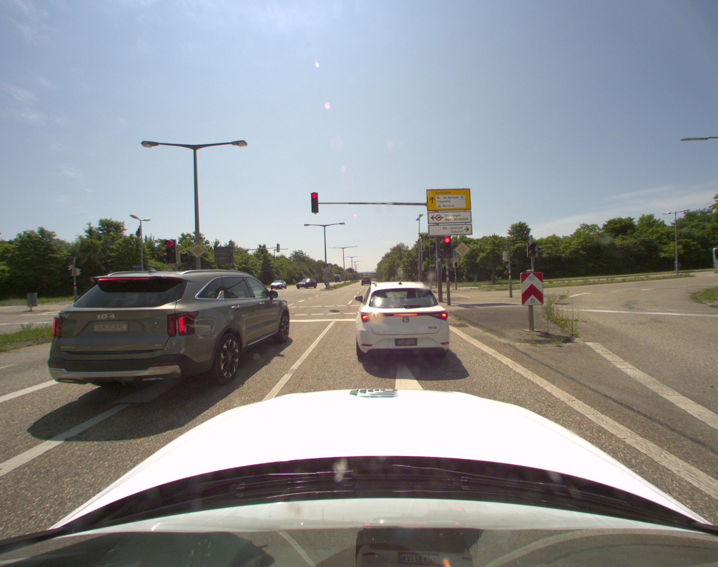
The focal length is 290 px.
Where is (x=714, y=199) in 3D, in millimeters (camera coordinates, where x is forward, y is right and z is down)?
(18110, 23000, -5374)

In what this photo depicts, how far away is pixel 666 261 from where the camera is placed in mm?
52364

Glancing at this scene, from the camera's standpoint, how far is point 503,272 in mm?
56130

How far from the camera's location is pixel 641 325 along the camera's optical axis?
7.89m

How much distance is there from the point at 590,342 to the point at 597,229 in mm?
66464

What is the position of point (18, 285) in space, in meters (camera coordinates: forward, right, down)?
(43.83, -48.55, 0.30)

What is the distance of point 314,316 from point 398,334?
7670mm

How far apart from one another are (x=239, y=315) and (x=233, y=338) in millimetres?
395

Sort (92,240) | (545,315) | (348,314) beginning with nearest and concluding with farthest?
(545,315), (348,314), (92,240)

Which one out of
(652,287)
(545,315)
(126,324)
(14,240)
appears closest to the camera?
(126,324)

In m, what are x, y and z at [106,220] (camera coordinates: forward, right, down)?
(54.94, -45.83, -11.33)

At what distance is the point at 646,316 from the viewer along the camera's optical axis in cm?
945

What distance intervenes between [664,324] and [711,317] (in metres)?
2.82

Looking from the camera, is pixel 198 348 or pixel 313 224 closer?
pixel 198 348

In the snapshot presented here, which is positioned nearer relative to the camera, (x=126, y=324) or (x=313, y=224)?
(x=126, y=324)

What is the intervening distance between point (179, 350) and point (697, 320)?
1315cm

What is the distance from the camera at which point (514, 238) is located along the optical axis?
5331 centimetres

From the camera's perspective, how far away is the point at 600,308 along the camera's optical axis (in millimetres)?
11690

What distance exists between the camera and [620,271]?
175 ft

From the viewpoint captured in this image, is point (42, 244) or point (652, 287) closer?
point (652, 287)

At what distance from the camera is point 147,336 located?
361 centimetres

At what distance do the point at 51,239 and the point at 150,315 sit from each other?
59070 millimetres

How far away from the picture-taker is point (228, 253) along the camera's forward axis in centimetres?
4130
